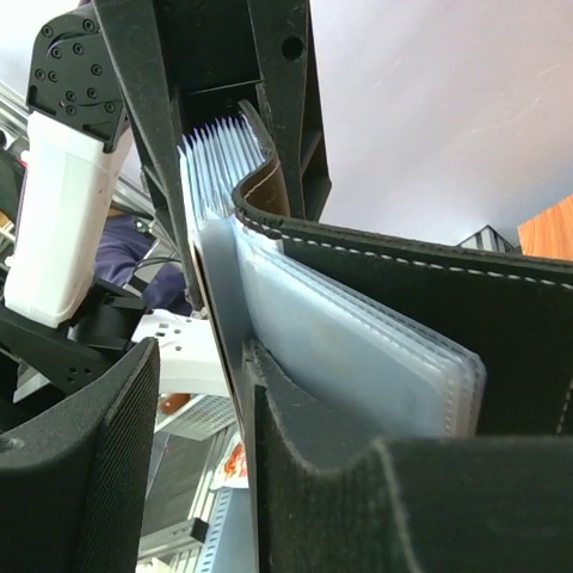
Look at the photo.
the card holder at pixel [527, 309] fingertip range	9cm.
